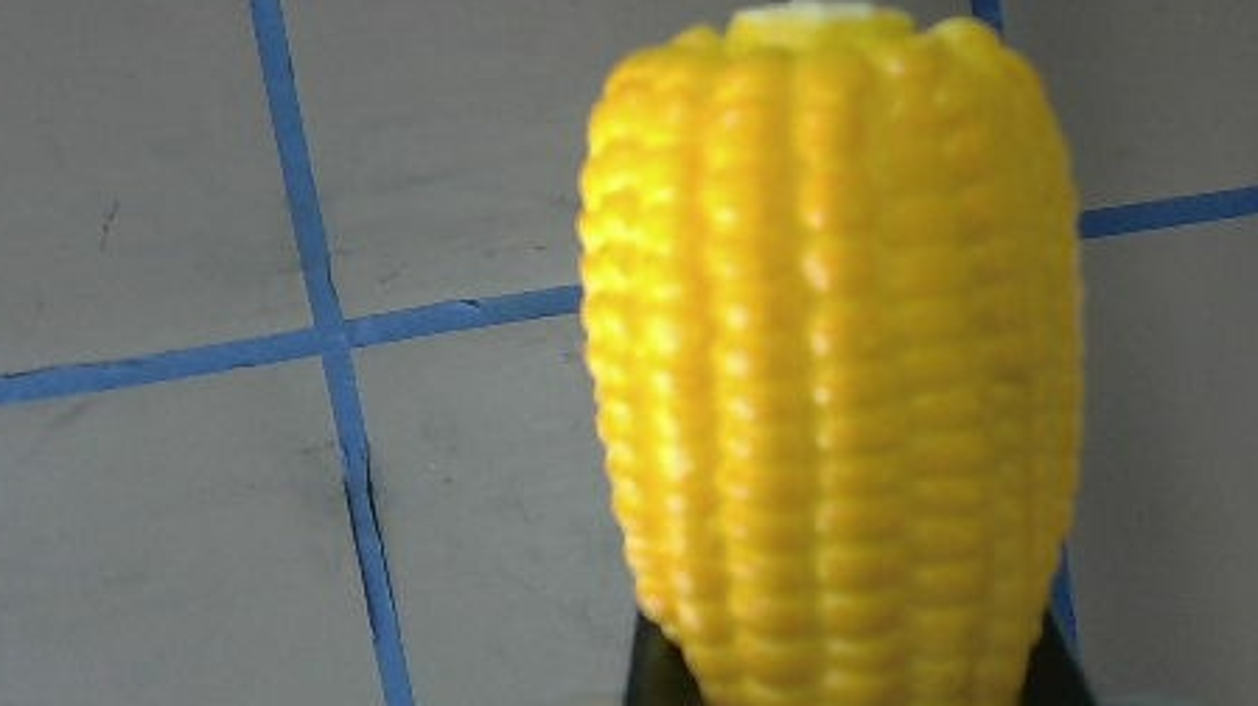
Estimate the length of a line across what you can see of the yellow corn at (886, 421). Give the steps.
True size ~ 4.8 cm
Opposite edges: (598, 421), (1080, 421)
Size in pixels = 1080 - 598 = 482 px
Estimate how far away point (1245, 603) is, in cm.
45.9
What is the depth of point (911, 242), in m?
0.12
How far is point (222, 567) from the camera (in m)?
0.46
